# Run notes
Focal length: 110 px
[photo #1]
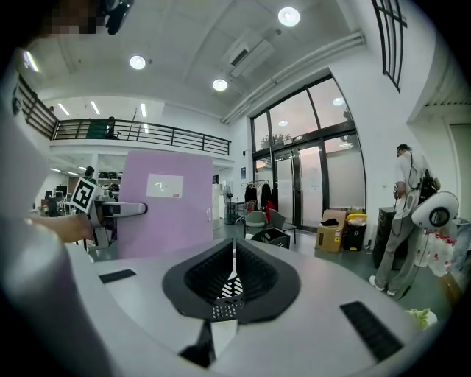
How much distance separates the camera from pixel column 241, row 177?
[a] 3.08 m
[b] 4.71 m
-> [b] 4.71 m
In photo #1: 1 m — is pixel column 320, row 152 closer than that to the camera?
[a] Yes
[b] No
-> [b] No
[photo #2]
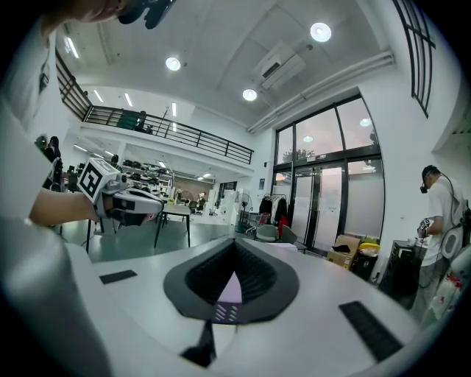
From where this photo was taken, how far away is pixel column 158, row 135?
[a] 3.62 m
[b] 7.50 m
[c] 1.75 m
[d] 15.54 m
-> [a] 3.62 m
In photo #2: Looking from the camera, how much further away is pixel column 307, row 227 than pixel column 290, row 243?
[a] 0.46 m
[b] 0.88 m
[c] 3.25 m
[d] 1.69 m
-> [b] 0.88 m
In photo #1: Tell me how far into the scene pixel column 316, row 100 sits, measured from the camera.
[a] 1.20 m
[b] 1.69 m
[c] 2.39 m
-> [c] 2.39 m
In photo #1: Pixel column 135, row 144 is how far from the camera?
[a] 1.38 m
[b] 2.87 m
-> [b] 2.87 m
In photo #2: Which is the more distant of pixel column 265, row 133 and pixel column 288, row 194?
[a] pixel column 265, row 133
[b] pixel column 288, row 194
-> [a] pixel column 265, row 133
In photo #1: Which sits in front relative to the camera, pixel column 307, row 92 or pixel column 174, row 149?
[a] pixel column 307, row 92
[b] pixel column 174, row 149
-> [a] pixel column 307, row 92
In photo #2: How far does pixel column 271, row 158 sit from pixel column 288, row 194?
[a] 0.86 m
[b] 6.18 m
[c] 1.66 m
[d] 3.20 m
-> [c] 1.66 m
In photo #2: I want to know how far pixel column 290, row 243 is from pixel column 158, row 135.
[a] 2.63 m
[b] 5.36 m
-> [b] 5.36 m
